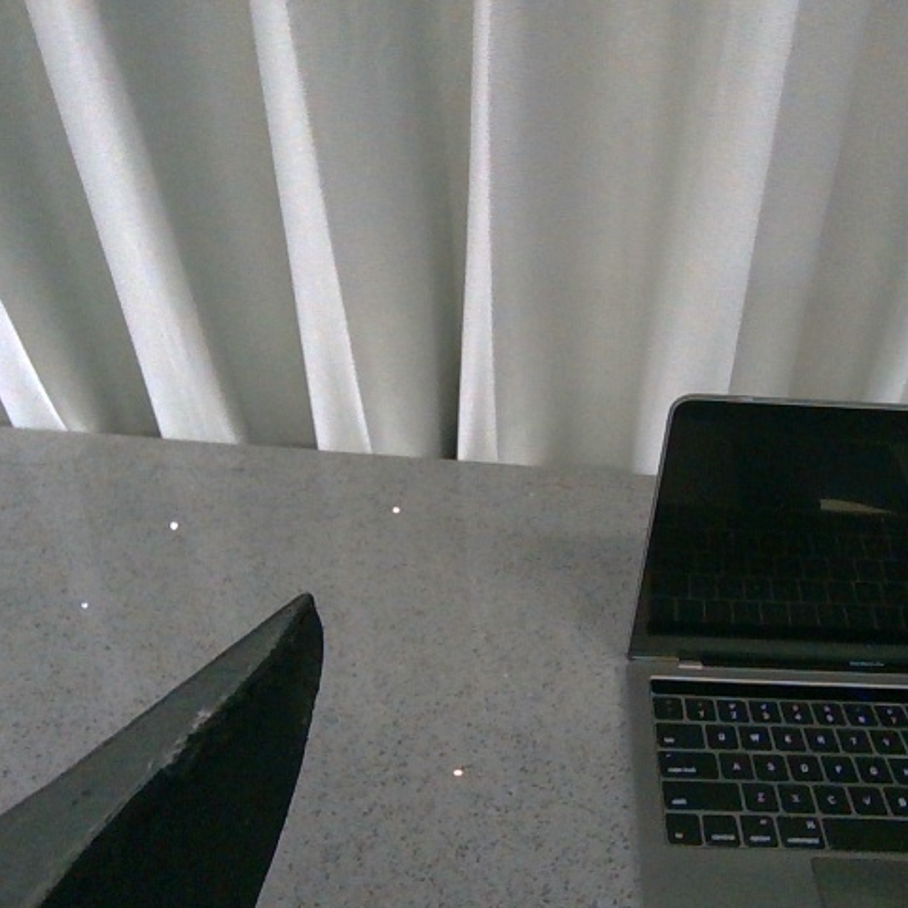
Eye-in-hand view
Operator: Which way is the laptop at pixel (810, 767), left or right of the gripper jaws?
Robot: right
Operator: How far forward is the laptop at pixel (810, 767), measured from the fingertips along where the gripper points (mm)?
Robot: 198
